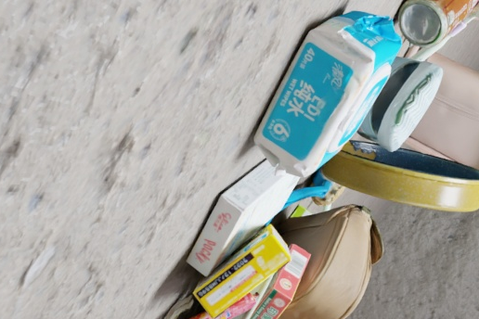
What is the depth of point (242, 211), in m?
0.783
